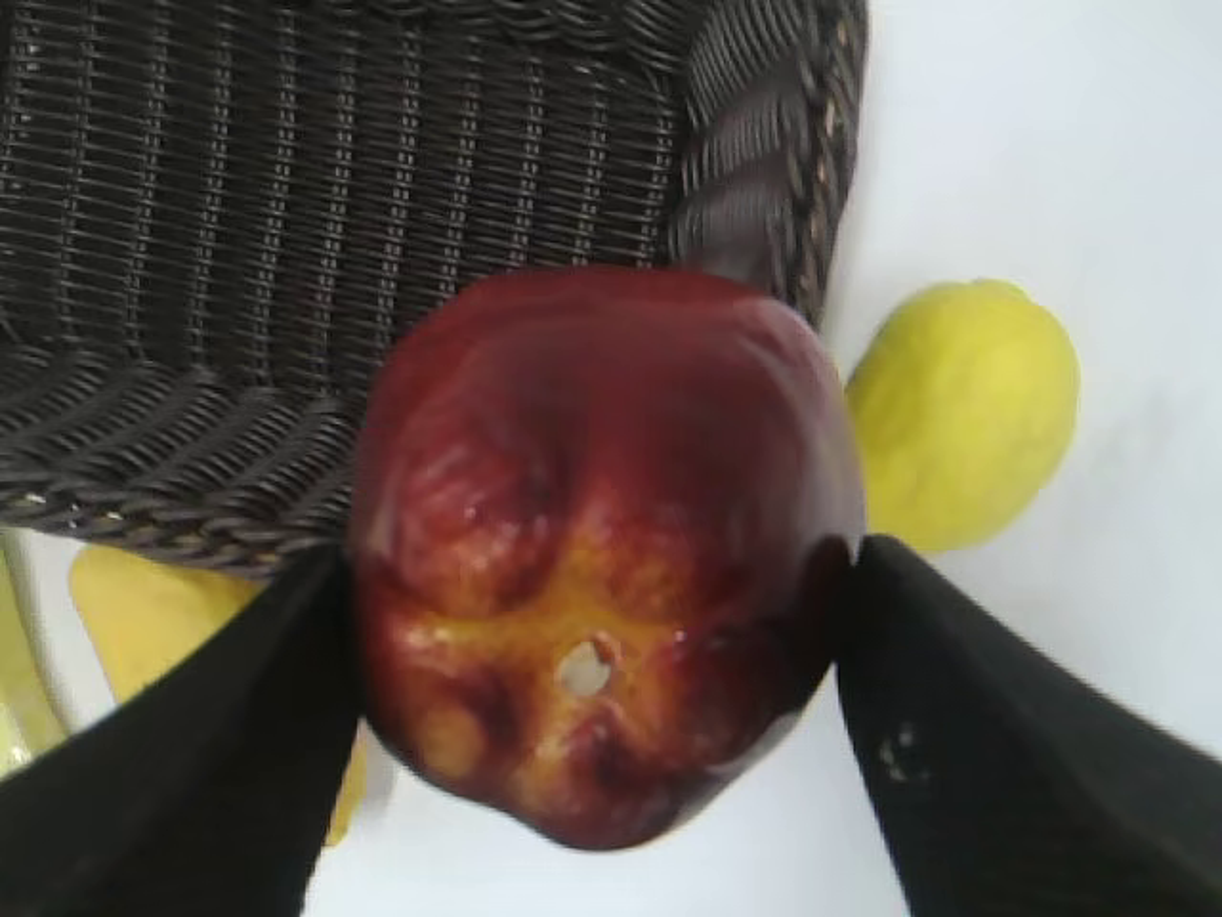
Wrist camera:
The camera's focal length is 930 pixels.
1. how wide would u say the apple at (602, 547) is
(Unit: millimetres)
57 millimetres
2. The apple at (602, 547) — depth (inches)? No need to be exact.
4 inches
